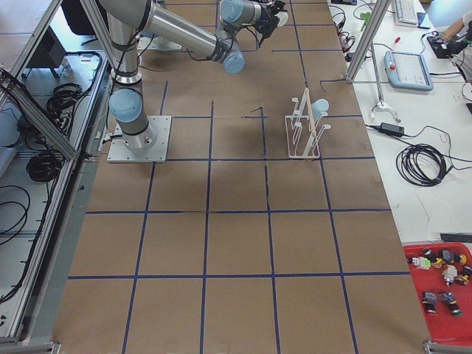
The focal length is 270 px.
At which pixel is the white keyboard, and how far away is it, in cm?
(409, 15), 176.7 cm
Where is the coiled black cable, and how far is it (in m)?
(421, 165), 1.230 m
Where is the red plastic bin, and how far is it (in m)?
(445, 327), 0.919 m
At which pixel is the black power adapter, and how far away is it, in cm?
(389, 127), 133.0 cm
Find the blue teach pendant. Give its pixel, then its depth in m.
(403, 70), 1.518 m
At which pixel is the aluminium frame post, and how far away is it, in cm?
(377, 15), 110.3 cm
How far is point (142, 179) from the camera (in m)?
1.135
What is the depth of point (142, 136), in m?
1.148
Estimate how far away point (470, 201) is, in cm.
115.1
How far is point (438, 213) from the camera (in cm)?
112.4
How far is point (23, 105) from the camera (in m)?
1.516
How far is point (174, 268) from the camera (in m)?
0.957
